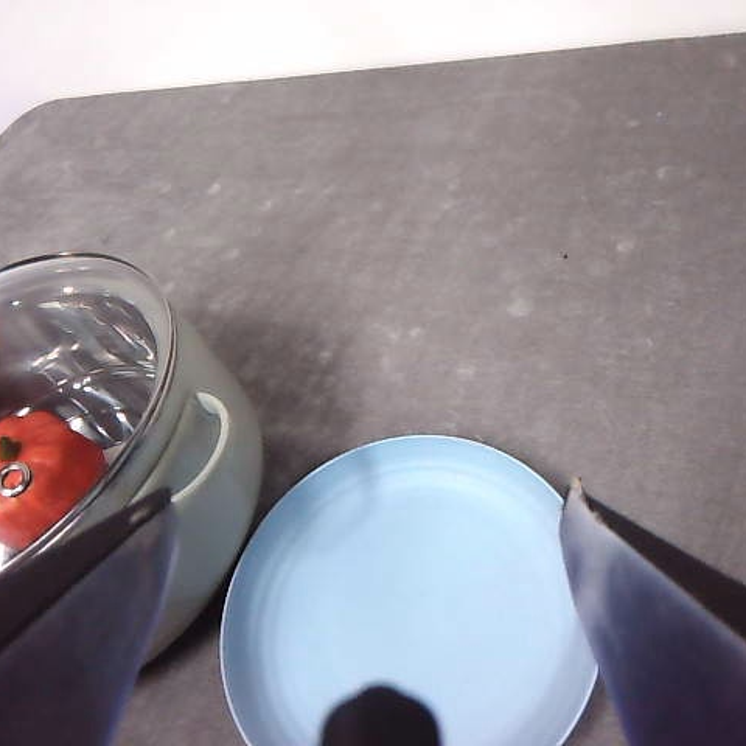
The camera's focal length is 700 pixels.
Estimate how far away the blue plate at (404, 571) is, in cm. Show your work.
Actual size ~ 14.0 cm
Opposite edges: (408, 437), (408, 695)
Apparent size = 695 - 437 = 258 px
Distance from the camera = focal length * actual size / apparent size = 700 * 14.0 / 258 = 38.0 cm
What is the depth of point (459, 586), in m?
0.378
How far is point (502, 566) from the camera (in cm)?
37.8
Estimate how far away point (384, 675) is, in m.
0.361
